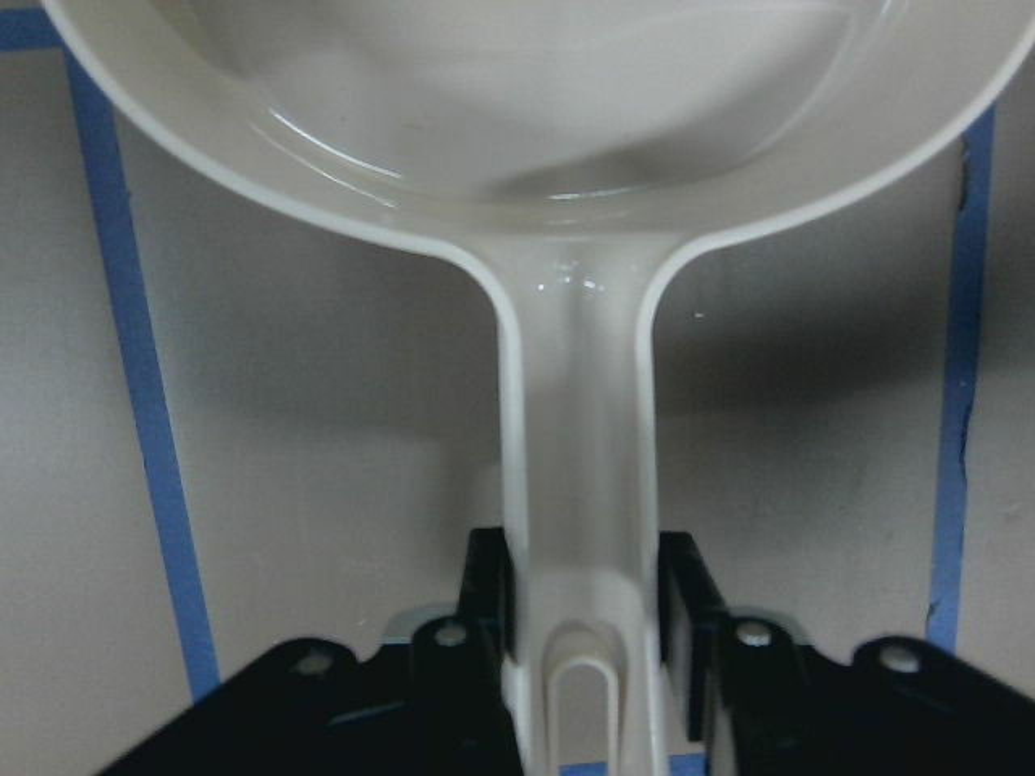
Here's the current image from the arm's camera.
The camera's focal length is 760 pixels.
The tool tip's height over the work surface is 6.9 centimetres.
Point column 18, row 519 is 0.0 centimetres above the work surface.
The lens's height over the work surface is 21.5 centimetres.
